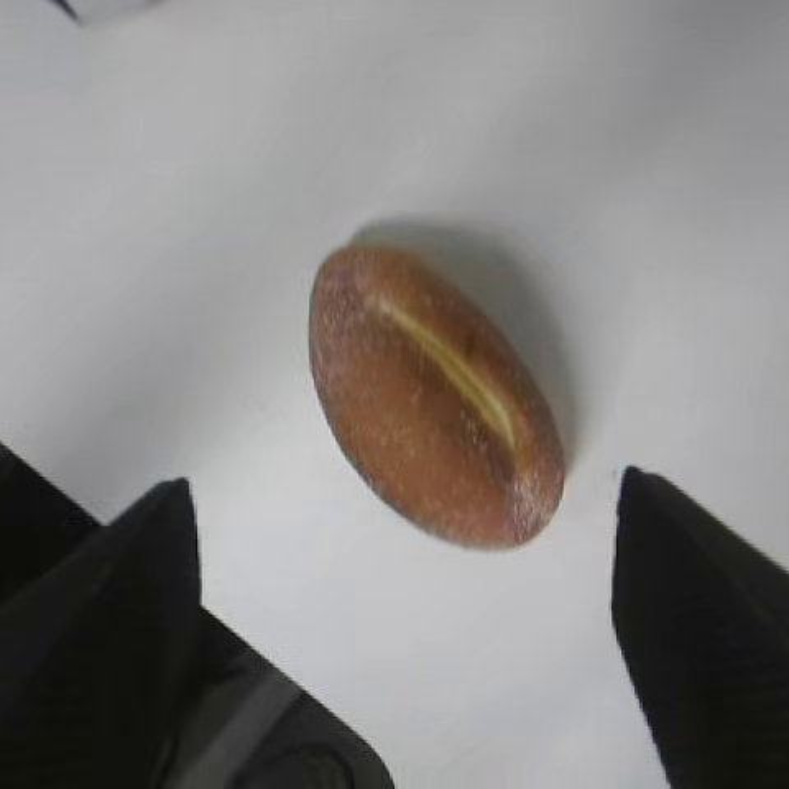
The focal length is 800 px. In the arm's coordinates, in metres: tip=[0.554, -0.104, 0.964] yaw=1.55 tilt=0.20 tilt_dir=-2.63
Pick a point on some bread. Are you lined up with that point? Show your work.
Bread: at (436, 396)
Spot straight below the gripper: (438, 349)
Error right in the image ≈ -0.001 m
Error up in the image ≈ -0.013 m
Image right, in the arm's axes = (cos(yaw), sin(yaw)) = (cos(1.55), sin(1.55)) = (0.021, 1.000)
Image up, in the arm's axes = (-sin(yaw), cos(yaw)) = (-1.000, 0.021)
Move = error right × image right + error up × image up = -0.001 × (0.021, 1.000) + (-0.013) × (-1.000, 0.021) = (0.013, -0.001) m
Goal = tip + move = (0.554, -0.104) + (0.013, -0.001) = (0.567, -0.105) m
Distance to move = √(0.013² + (-0.001)²) = 0.013 m
Lined up (within 0.02 m)? 0.013 < 0.02, so yes
